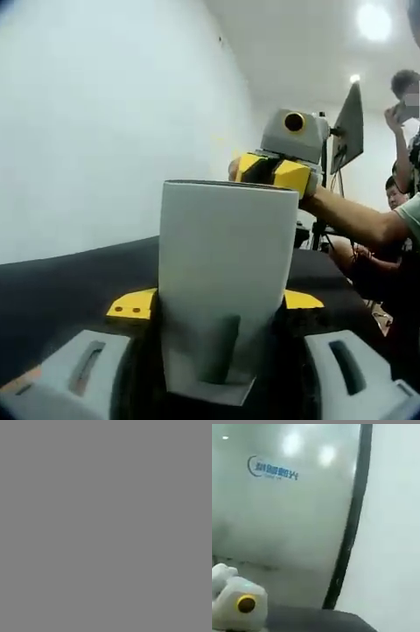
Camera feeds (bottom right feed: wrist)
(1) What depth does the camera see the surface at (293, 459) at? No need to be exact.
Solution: Depth: 88 cm.
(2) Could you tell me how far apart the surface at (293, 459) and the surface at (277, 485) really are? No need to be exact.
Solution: Around 16 cm.
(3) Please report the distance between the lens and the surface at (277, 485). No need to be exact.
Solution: Looks like 87 cm.
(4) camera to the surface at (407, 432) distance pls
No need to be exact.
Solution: The camera is 69 cm from the surface at (407, 432).
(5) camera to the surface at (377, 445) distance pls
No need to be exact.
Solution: 91 cm, roughly.
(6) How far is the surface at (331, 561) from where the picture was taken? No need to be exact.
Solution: 98 cm.
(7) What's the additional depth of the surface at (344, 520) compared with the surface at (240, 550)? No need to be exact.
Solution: Estimated 15 cm.
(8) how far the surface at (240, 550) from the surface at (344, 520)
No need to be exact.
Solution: Best guess: 55 cm.
